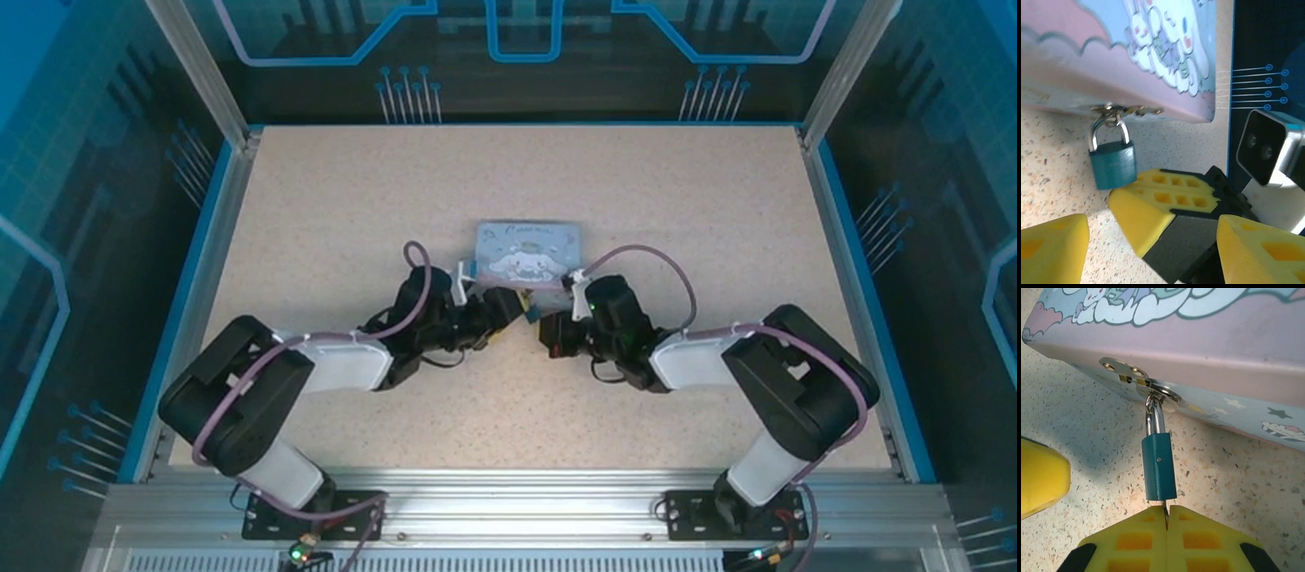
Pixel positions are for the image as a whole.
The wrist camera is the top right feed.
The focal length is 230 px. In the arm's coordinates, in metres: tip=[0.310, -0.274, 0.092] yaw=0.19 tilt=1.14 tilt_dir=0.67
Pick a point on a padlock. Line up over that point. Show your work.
Padlock: pixel (1113, 165)
Where the gripper would land: (1027, 198)
Error right in the picture ≈ 0.018 m
Error up in the picture ≈ 0.020 m
Picture right, in the arm's axes = (cos(yaw), sin(yaw)) = (cos(0.19), sin(0.19)) = (0.982, 0.189)
Picture up, in the arm's axes = (-sin(yaw), cos(yaw)) = (-0.189, 0.982)
Move = error right · picture right + error up · picture up = 0.018 · (0.982, 0.189) + 0.020 · (-0.189, 0.982) = (0.014, 0.023) m
Goal = tip + move = (0.310, -0.274) + (0.014, 0.023) = (0.324, -0.251) m
Distance to move = √(0.014² + 0.023²) = 0.027 m
Lined up before moving (within 0.02 m)? 0.027 ≥ 0.02, so no
